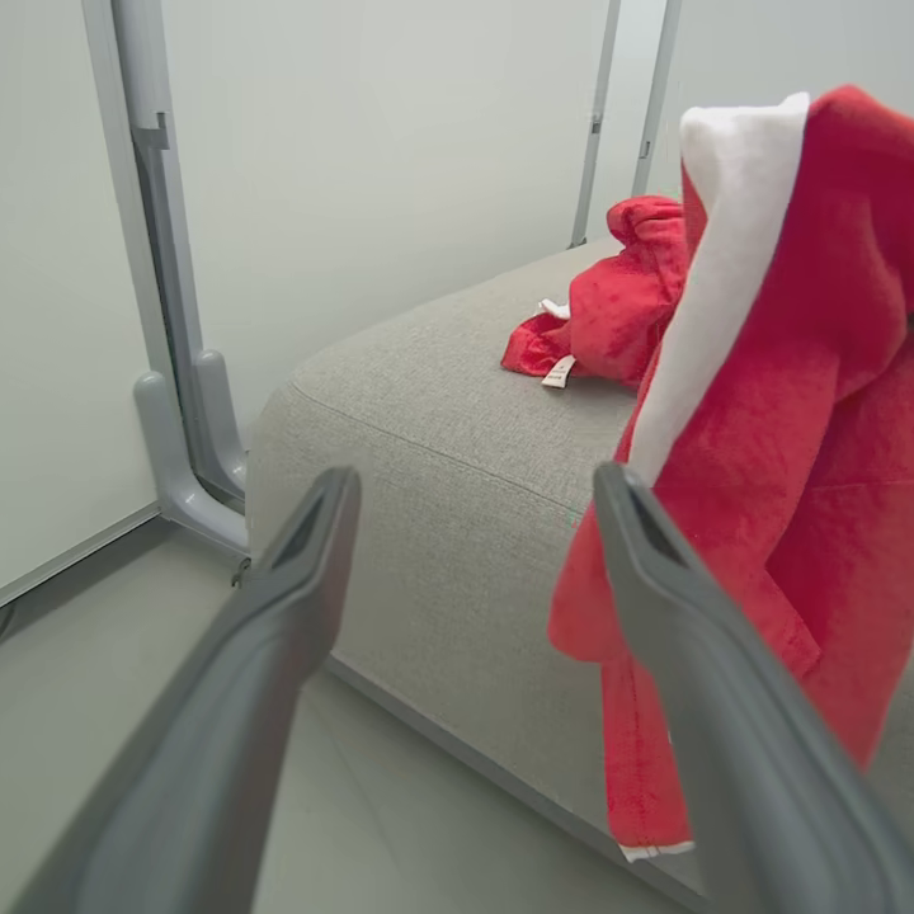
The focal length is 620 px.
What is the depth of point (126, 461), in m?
0.70
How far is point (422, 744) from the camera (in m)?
0.60
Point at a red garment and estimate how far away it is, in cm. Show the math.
Location: (627, 287)
Edges: (576, 358), (650, 195)
Span in the image = sqrt((650 - 576)**2 + (358 - 195)**2) = 179 px
True span ~ 12.0 cm
Depth = focal length * true span / span in the image = 620 * 12.0 / 179 = 41.6 cm
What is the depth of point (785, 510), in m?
0.20
